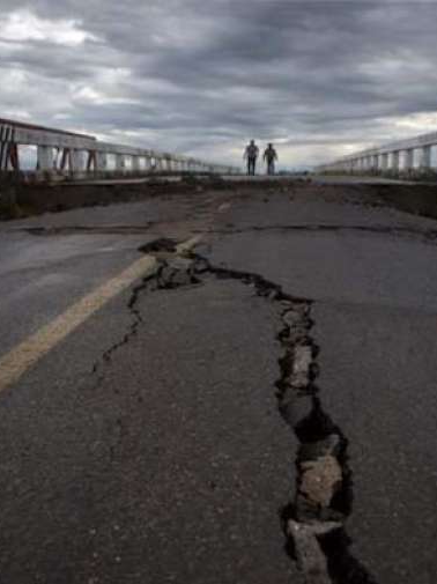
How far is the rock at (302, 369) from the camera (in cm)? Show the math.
Opposite edges: (303, 345), (298, 387)
Real size ~ 20.4 cm
Size in pixels = sqrt((303 - 298)**2 + (387 - 345)**2) = 42 px
Focal length ~ 650 px
Distance from the camera = focal length * real size / size in pixels = 650 * 20.4 / 42 = 315.7 cm
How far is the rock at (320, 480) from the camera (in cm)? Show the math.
Opposite edges: (323, 455), (323, 506)
Real size ~ 15.9 cm
Size in pixels = 506 - 455 = 51 px
Distance from the camera = focal length * real size / size in pixels = 650 * 15.9 / 51 = 202.6 cm
